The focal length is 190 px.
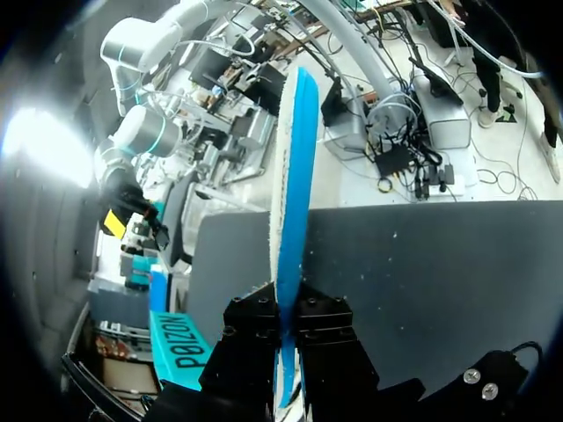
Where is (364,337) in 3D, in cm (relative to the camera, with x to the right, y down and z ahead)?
(9.4, 14.6, 17.7)

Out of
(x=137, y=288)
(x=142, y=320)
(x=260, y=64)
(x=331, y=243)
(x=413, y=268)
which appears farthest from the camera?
(x=260, y=64)

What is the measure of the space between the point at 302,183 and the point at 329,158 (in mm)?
1257

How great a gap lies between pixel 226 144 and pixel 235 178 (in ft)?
1.575

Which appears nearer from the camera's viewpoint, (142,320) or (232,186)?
(142,320)

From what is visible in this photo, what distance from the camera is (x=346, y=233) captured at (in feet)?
0.798

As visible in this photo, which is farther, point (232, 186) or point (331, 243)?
point (232, 186)

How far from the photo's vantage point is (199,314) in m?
0.510

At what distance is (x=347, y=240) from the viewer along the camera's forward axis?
23.8 centimetres

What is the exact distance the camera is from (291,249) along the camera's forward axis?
74 mm

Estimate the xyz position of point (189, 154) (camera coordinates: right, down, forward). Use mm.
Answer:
(-2075, -1335, 3436)

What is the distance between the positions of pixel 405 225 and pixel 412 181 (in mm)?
754

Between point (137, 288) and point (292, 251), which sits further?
point (137, 288)

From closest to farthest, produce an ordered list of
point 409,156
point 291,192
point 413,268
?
point 291,192 → point 413,268 → point 409,156

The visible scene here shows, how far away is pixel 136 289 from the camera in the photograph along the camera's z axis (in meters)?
1.257

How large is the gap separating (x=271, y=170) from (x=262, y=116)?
2.217ft

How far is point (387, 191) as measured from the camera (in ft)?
2.768

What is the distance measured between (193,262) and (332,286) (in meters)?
0.606

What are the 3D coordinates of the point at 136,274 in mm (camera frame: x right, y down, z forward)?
(-1499, 580, 1346)

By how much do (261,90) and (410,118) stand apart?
1.561m

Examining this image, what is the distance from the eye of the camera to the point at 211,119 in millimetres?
1758

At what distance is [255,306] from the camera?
0.074 metres

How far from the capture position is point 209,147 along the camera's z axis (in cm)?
296.2
